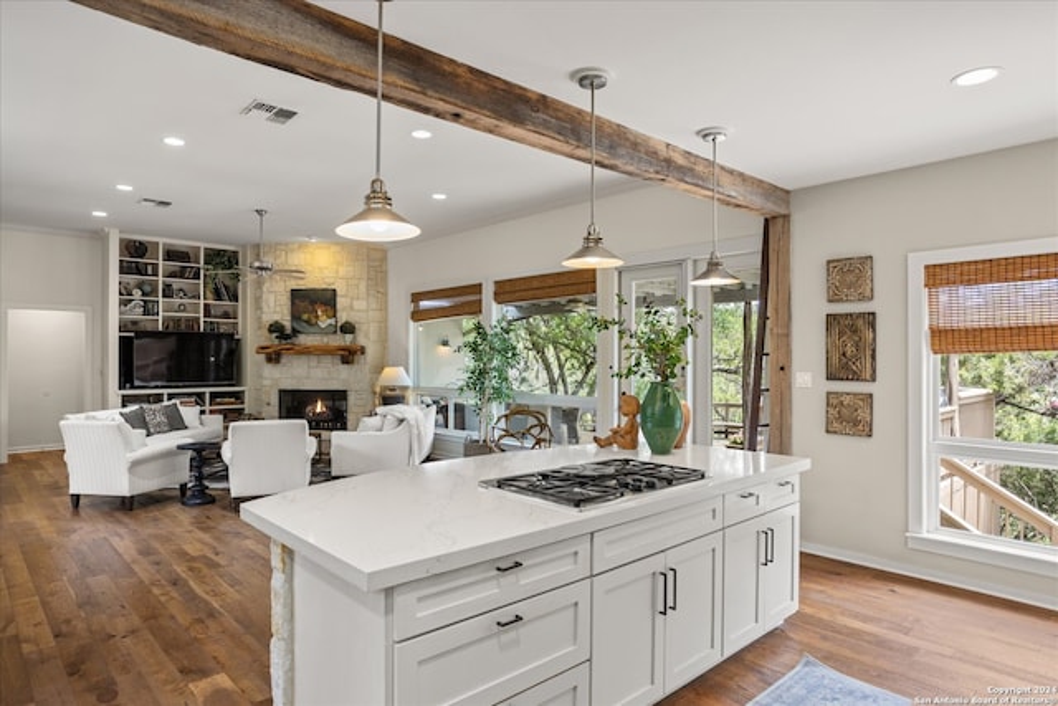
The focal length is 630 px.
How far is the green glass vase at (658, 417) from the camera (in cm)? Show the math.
Edges: (661, 381), (661, 455)
Physical span ≈ 36.8 cm
Span in the image = 455 - 381 = 74 px
Distance from the camera = focal length * physical span / span in the image = 630 * 36.8 / 74 = 313.3 cm
